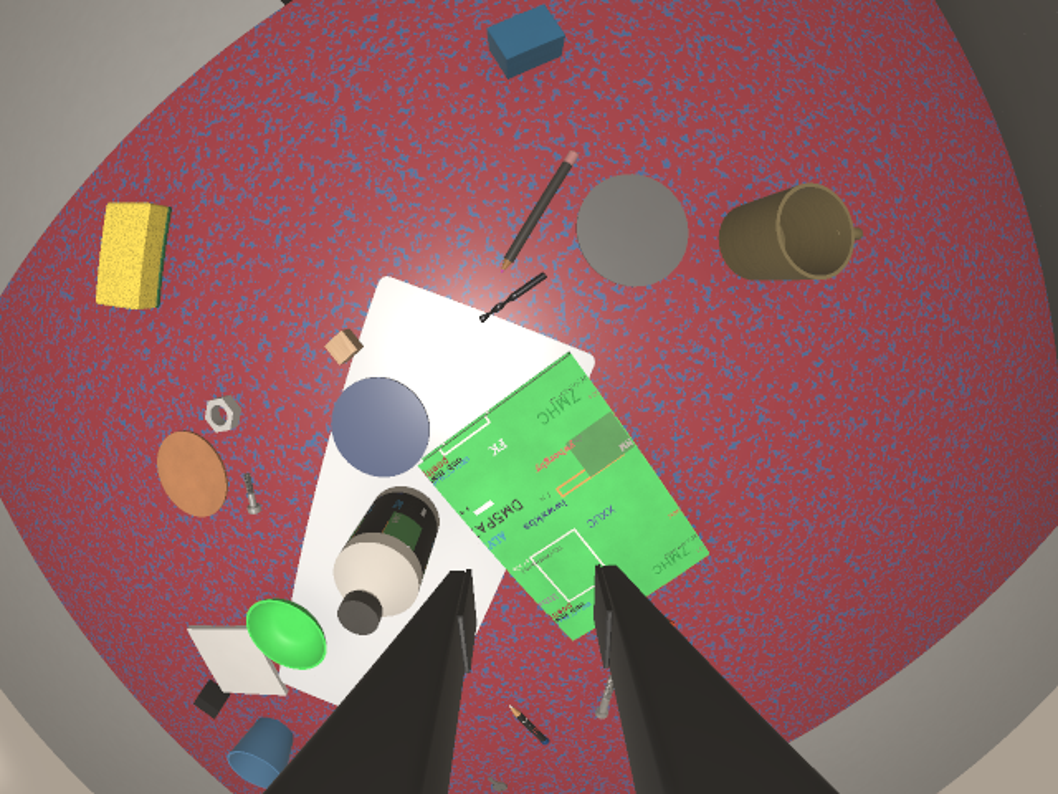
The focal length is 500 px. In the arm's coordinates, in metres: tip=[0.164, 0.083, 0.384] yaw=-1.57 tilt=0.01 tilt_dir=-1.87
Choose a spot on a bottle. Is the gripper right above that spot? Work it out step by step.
Bottle: pixel (386, 558)
Spot straight below the gripper: (522, 369)
Error right in the image ≈ -0.104 m
Error up in the image ≈ -0.116 m
Image right, in the arm's axes = (cos(yaw), sin(yaw)) = (cos(-1.57), sin(-1.57)) = (0.001, -1.000)
Image up, in the arm's axes = (-sin(yaw), cos(yaw)) = (1.000, 0.001)
Move = error right · image right + error up · image up = -0.104 · (0.001, -1.000) + (-0.116) · (1.000, 0.001) = (-0.116, 0.104) m
New position = tip + move = (0.164, 0.083) + (-0.116, 0.104) = (0.048, 0.187) m
Distance to move = √((-0.116)² + 0.104²) = 0.156 m
Lined up (within 0.02 m)? 0.156 ≥ 0.02, so no
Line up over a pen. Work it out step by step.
Pen: pixel (539, 209)
Spot straight below the gripper: (522, 369)
Error right in the image ≈ 0.018 m
Error up in the image ≈ 0.138 m
Image right, in the arm's axes = (cos(yaw), sin(yaw)) = (cos(-1.57), sin(-1.57)) = (0.001, -1.000)
Image up, in the arm's axes = (-sin(yaw), cos(yaw)) = (1.000, 0.001)
Move = error right · image right + error up · image up = 0.018 · (0.001, -1.000) + 0.138 · (1.000, 0.001) = (0.138, -0.018) m
New position = tip + move = (0.164, 0.083) + (0.138, -0.018) = (0.302, 0.065) m
Distance to move = √(0.138² + (-0.018)²) = 0.139 m
Lined up already (within 0.02 m)? 0.139 ≥ 0.02, so no
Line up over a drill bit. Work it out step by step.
Drill bit: pixel (514, 295)
Spot straight below the gripper: (522, 369)
Error right in the image ≈ -0.005 m
Error up in the image ≈ 0.064 m
Image right, in the arm's axes = (cos(yaw), sin(yaw)) = (cos(-1.57), sin(-1.57)) = (0.001, -1.000)
Image up, in the arm's axes = (-sin(yaw), cos(yaw)) = (1.000, 0.001)
Move = error right · image right + error up · image up = -0.005 · (0.001, -1.000) + 0.064 · (1.000, 0.001) = (0.064, 0.005) m
New position = tip + move = (0.164, 0.083) + (0.064, 0.005) = (0.228, 0.088) m
Distance to move = √(0.064² + 0.005²) = 0.064 m
Lined up already (within 0.02 m)? 0.064 ≥ 0.02, so no
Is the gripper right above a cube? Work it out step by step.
Cube: pixel (344, 346)
Spot straight below the gripper: (522, 369)
Error right in the image ≈ -0.152 m
Error up in the image ≈ 0.029 m
Image right, in the arm's axes = (cos(yaw), sin(yaw)) = (cos(-1.57), sin(-1.57)) = (0.001, -1.000)
Image up, in the arm's axes = (-sin(yaw), cos(yaw)) = (1.000, 0.001)
Move = error right · image right + error up · image up = -0.152 · (0.001, -1.000) + 0.029 · (1.000, 0.001) = (0.029, 0.152) m
New position = tip + move = (0.164, 0.083) + (0.029, 0.152) = (0.193, 0.235) m
Distance to move = √(0.029² + 0.152²) = 0.155 m
Lined up (within 0.02 m)? 0.155 ≥ 0.02, so no
